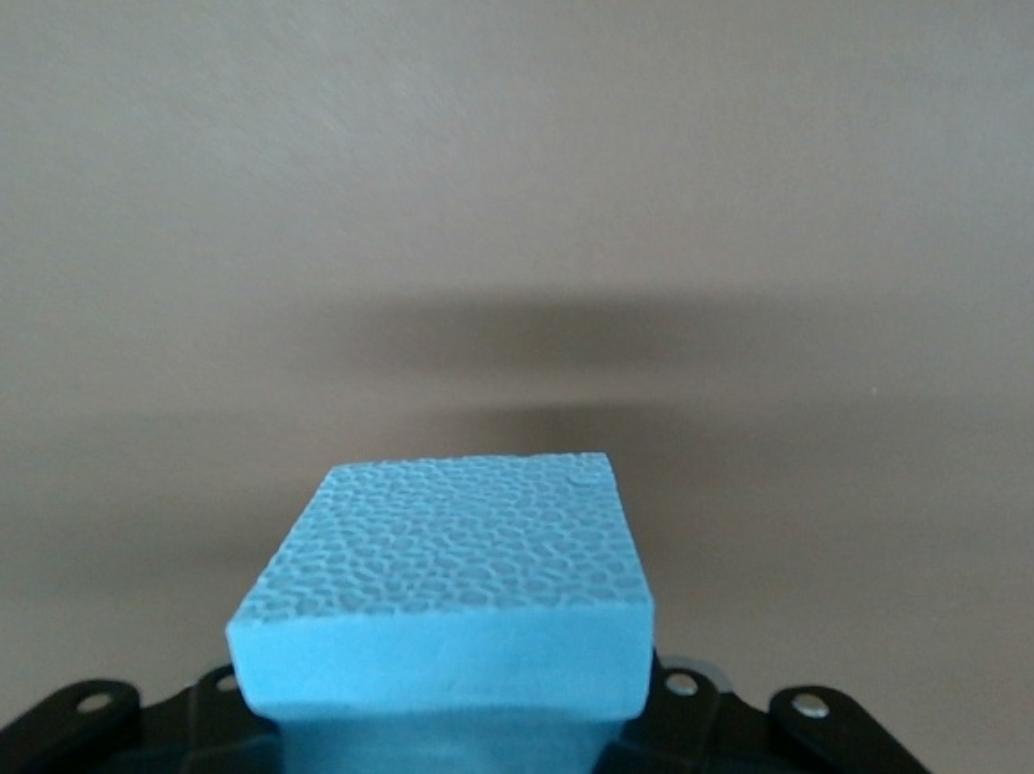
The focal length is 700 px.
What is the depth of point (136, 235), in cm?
26.2
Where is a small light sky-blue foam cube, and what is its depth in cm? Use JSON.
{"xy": [435, 585], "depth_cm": 10.7}
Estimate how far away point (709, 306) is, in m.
0.28
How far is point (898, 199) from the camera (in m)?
0.27
